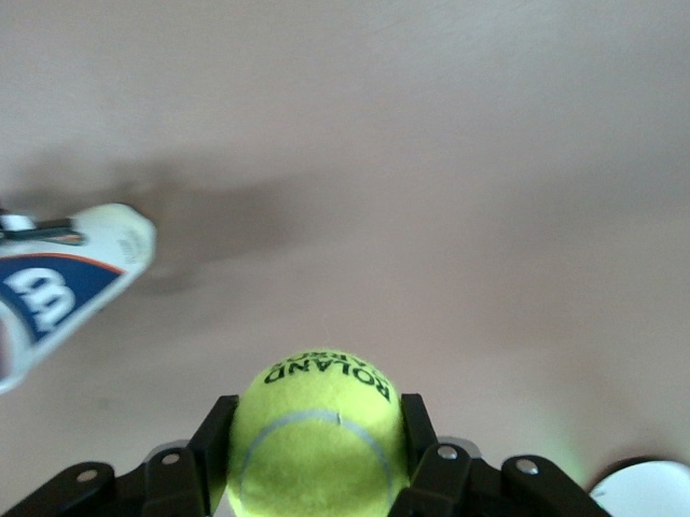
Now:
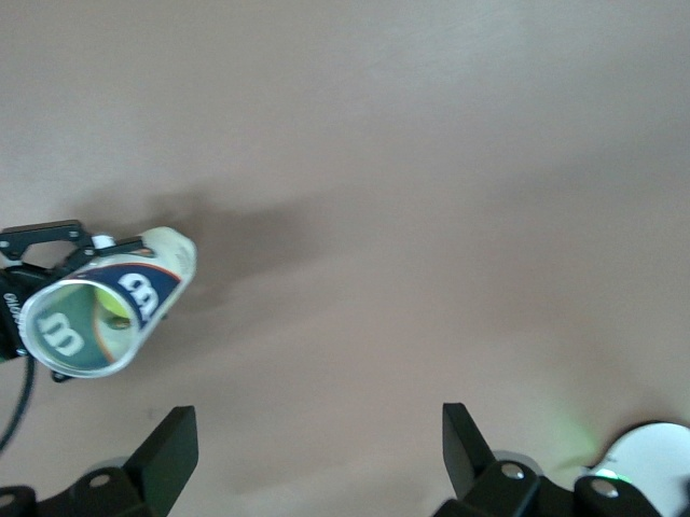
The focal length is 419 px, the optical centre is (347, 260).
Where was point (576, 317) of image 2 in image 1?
[583, 340]
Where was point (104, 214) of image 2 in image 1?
[51, 181]
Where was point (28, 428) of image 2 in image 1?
out of view
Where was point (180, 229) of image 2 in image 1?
[137, 206]
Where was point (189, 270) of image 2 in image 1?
[138, 258]
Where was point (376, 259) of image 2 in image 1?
[363, 257]
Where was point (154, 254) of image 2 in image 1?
[85, 241]
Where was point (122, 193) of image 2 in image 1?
[73, 158]
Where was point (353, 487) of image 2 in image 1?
hidden
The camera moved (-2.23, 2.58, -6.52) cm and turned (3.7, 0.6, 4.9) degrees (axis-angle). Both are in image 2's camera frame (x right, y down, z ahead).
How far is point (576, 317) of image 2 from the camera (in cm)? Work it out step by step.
Match in image 1: (583, 340)
Lens distortion: small
With the camera's turn undone = (583, 340) rotated by (-3.7, -0.6, -4.9) degrees = (587, 347)
Parallax in y = 347 - 317 = 30 px
Pixels from centre = 347 - 260 = 87 px
Depth = (focal length · move down - pixels from centre · move ahead) / parallax = (419 · 2.58 - 87 · (-6.52)) / 30 = (1081.02 - (-567.24)) / 30 = 1648.26 / 30 = 54.9 cm
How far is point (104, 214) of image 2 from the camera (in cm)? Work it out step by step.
Match in image 1: (51, 181)
Lens distortion: small
With the camera's turn undone = (51, 181) rotated by (-3.7, -0.6, -4.9) degrees = (42, 234)
Parallax in x = 42 - 104 = -62 px
Pixels from centre = 42 - 347 = -305 px
Depth = (focal length · move right - pixels from centre · move ahead) / parallax = (419 · (-2.23) - (-305) · (-6.52)) / (-62) = (-934.37 - 1988.6) / (-62) = -2922.97 / (-62) = 47.1 cm
